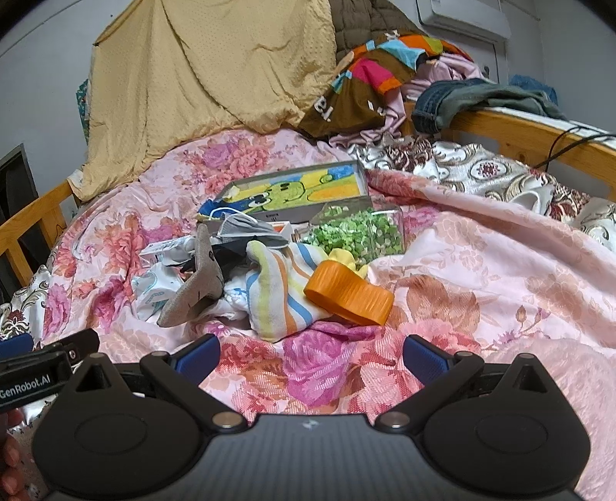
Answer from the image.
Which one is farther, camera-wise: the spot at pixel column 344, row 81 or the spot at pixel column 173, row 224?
the spot at pixel column 344, row 81

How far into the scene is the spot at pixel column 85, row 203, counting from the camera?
29.1 inches

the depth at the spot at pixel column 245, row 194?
28.6 inches

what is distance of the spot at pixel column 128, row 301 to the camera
14.2 inches

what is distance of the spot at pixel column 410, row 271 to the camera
12.8 inches

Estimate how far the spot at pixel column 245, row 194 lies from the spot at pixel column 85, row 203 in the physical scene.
23.9 inches

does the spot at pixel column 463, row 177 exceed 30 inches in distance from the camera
no

